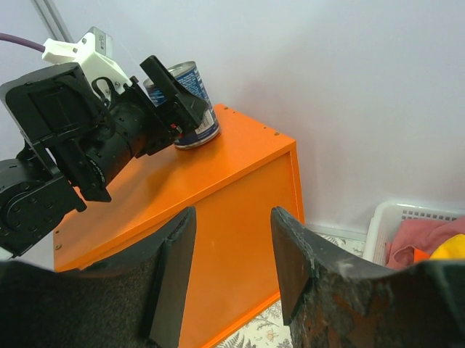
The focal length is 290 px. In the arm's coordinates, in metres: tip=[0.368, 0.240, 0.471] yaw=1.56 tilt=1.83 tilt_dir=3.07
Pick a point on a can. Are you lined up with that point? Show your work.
Can: pixel (186, 72)
Where the gripper would land if lowered straight down: (272, 333)
Offset right in the image ≈ -0.072 m
Offset up in the image ≈ 0.313 m
Image right, in the arm's axes = (cos(yaw), sin(yaw)) = (cos(1.56), sin(1.56)) = (0.011, 1.000)
Image up, in the arm's axes = (-sin(yaw), cos(yaw)) = (-1.000, 0.011)
Move = offset right × image right + offset up × image up = -0.072 × (0.011, 1.000) + 0.313 × (-1.000, 0.011) = (-0.314, -0.069) m
New position = tip + move = (0.368, 0.240) + (-0.314, -0.069) = (0.054, 0.171) m
Length of the move = √((-0.314)² + (-0.069)²) = 0.321 m
Lined up (within 0.02 m)? 0.321 ≥ 0.02, so no
